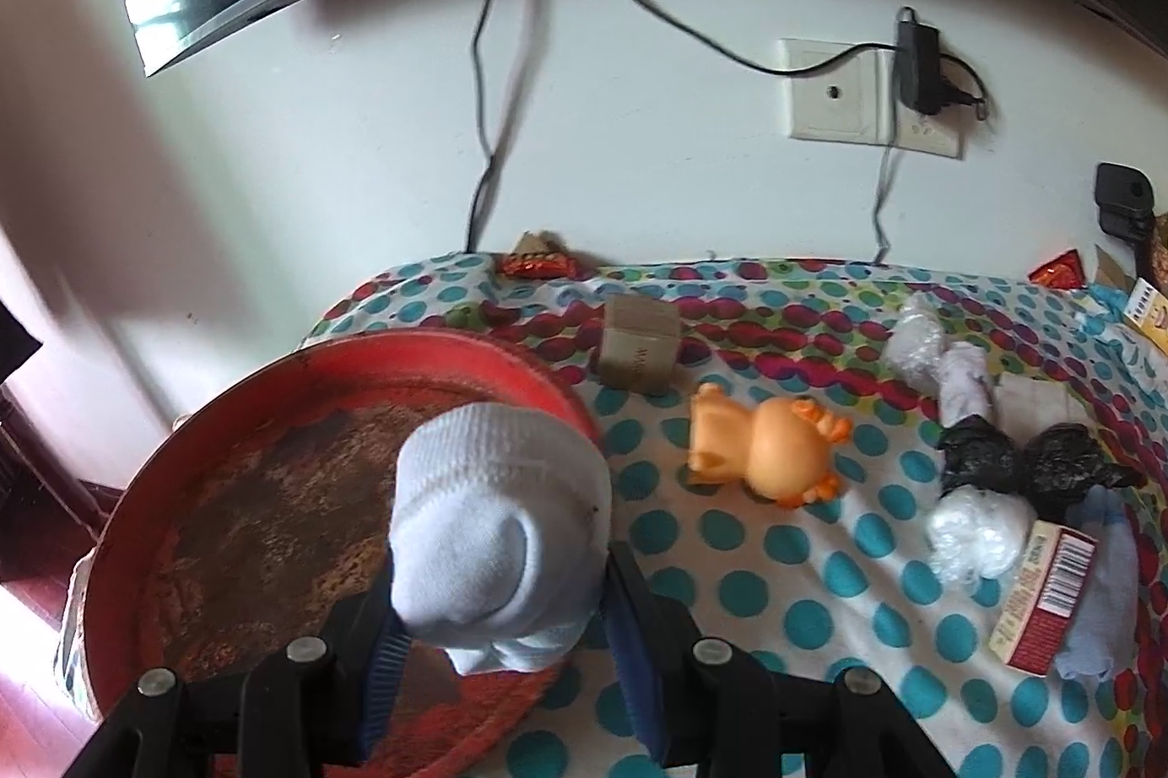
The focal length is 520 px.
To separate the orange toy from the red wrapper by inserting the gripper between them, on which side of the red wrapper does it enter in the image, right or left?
Right
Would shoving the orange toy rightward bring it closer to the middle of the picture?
No
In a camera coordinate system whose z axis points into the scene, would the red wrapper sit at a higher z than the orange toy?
Yes
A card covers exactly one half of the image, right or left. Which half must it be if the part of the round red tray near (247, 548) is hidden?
Left
